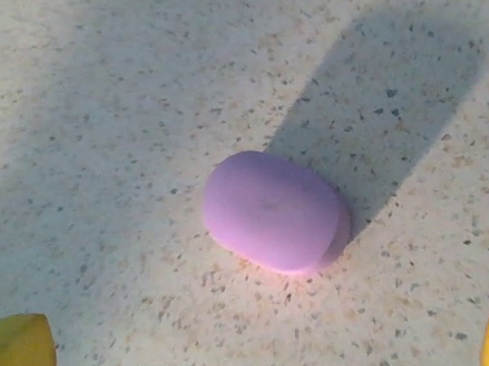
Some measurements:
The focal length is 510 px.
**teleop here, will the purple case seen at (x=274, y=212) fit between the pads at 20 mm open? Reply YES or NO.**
NO

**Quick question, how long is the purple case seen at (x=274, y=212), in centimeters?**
6.0 cm, roughly.

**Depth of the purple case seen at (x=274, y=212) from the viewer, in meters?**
Somewhere near 0.187 m.

